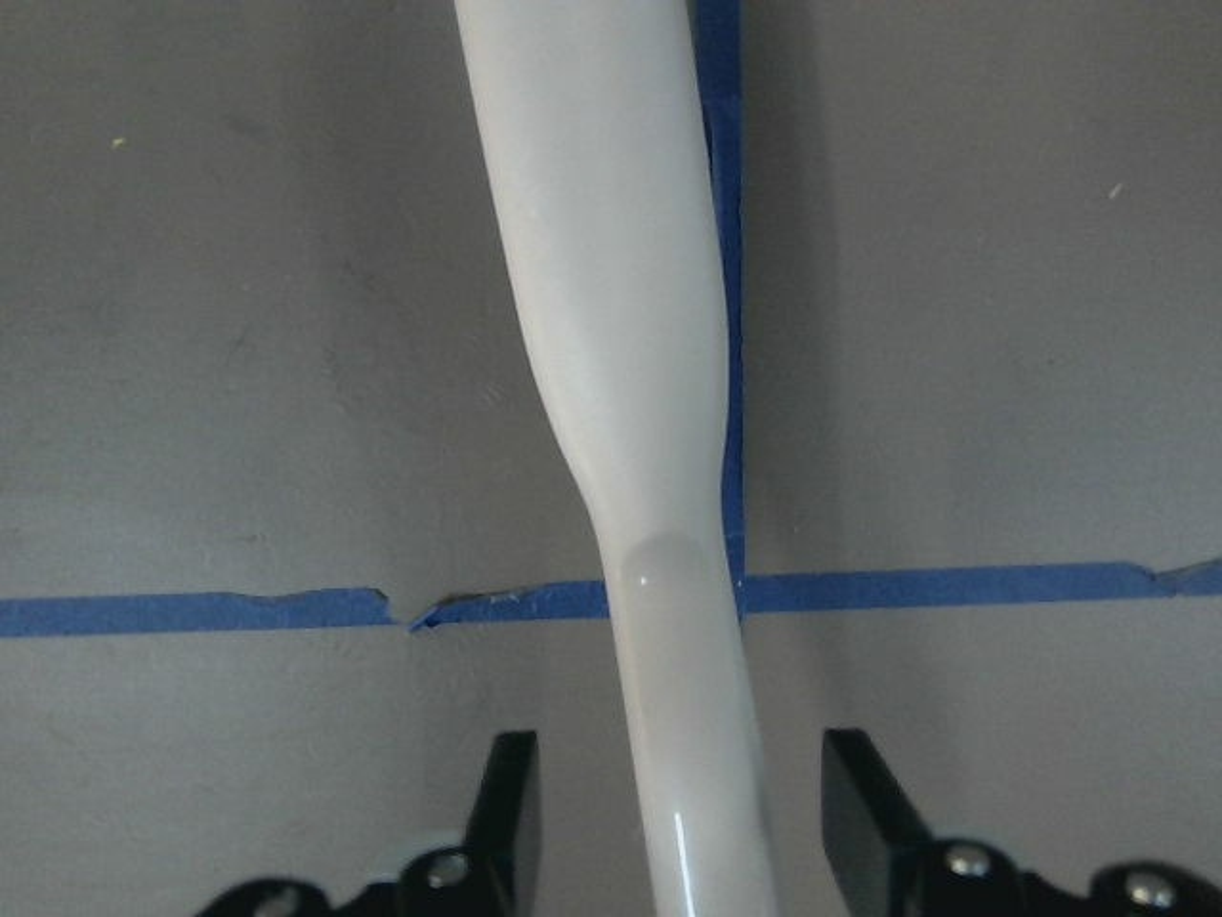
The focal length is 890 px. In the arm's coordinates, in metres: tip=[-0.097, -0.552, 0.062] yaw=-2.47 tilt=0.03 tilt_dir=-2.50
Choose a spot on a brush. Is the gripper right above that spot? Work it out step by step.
Brush: pixel (594, 287)
Going straight down, the gripper lands at: (680, 780)
Error right in the picture ≈ -0.014 m
Error up in the picture ≈ 0.089 m
Picture right, in the arm's axes = (cos(yaw), sin(yaw)) = (cos(-2.47), sin(-2.47)) = (-0.783, -0.622)
Picture up, in the arm's axes = (-sin(yaw), cos(yaw)) = (0.622, -0.783)
Move = error right × picture right + error up × picture up = -0.014 × (-0.783, -0.622) + 0.089 × (0.622, -0.783) = (0.066, -0.061) m
Goal = tip + move = (-0.097, -0.552) + (0.066, -0.061) = (-0.031, -0.613) m
Distance to move = √(0.066² + (-0.061)²) = 0.090 m
Lined up (within 0.02 m)? 0.090 ≥ 0.02, so no
